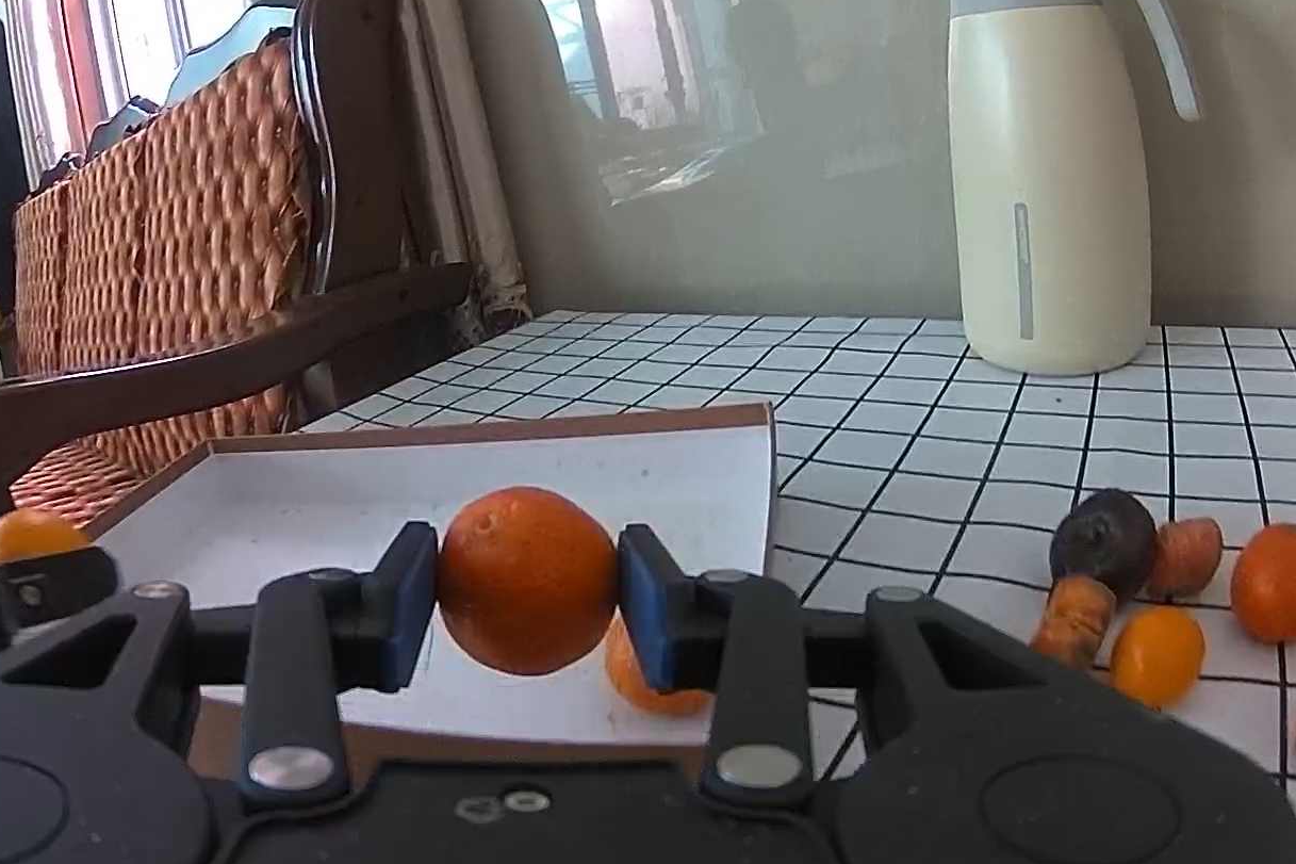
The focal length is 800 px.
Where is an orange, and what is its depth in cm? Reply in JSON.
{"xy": [526, 570], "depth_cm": 11.9}
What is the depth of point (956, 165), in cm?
43.0
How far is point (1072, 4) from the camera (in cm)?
34.0
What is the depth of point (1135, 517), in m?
0.214
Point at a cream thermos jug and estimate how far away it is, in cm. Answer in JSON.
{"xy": [1047, 157], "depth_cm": 36.9}
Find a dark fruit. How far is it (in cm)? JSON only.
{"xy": [1106, 541], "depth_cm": 21.6}
